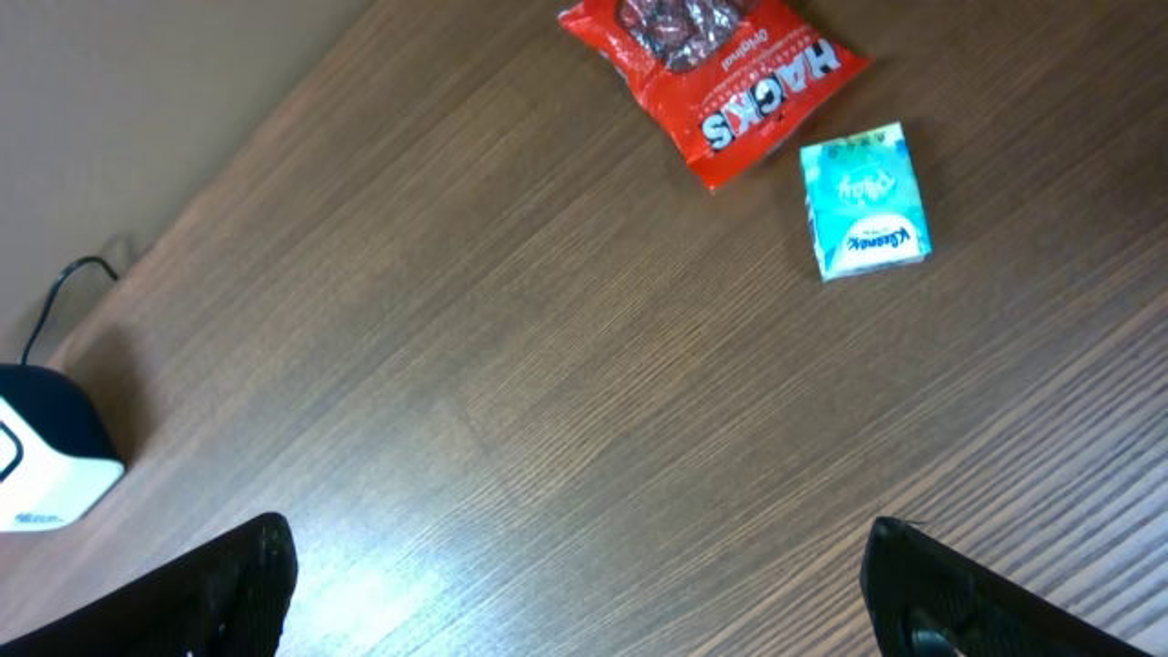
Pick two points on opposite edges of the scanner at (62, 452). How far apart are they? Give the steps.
Actual span ≈ 12.3 cm
Opposite edges: (62, 375), (62, 526)
Span in pixels = 526 − 375 = 151 px
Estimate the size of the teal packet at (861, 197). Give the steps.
Actual span ≈ 7.4 cm
Opposite edges: (849, 136), (877, 268)
Span in pixels = √((877 − 849)² + (268 − 136)²) = 135 px
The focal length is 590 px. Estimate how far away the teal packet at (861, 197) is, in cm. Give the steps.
Distance = focal length × actual span / span in pixels = 590 × 7.4 / 135 = 32.3 cm
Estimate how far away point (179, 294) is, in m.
0.493
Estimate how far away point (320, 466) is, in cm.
42.9
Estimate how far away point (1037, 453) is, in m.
0.300
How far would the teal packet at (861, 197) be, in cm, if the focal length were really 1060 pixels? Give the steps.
Distance = focal length × actual span / span in pixels = 1060 × 7.4 / 135 = 58.1 cm
